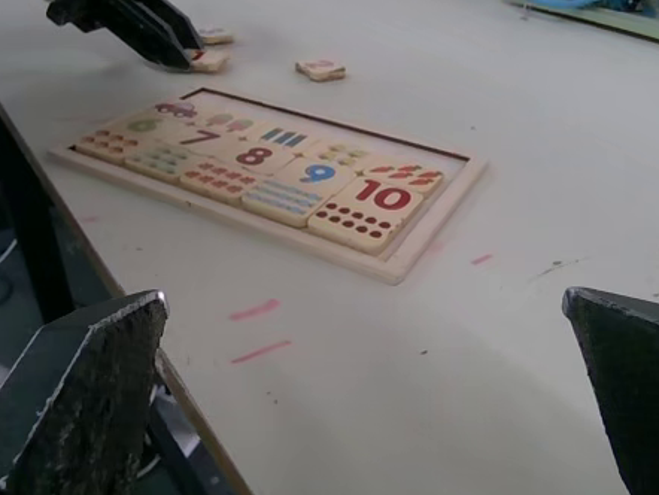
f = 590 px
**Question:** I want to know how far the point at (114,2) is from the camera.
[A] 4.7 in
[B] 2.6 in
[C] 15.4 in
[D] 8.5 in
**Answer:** C

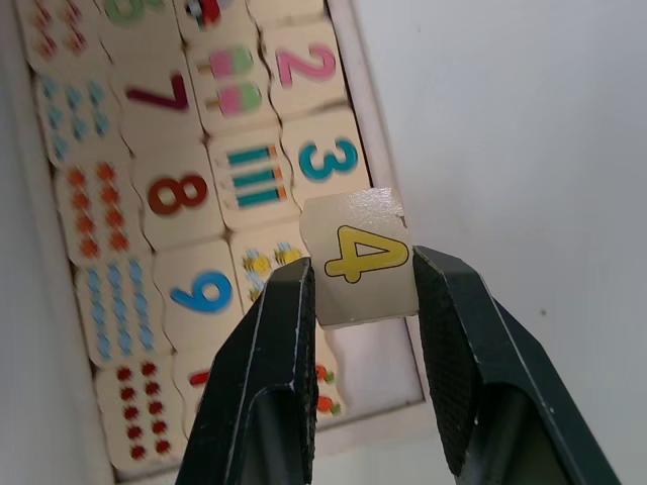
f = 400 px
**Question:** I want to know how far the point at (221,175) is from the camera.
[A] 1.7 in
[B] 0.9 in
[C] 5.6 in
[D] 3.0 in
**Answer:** C

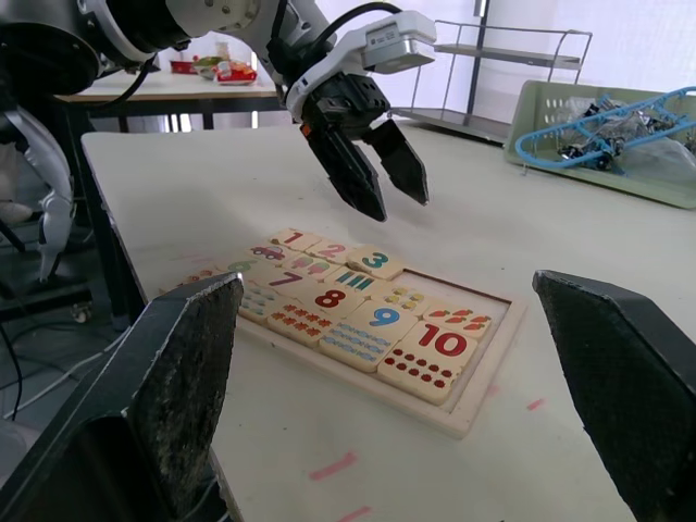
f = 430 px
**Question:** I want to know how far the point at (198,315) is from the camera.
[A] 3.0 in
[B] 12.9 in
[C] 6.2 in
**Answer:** A

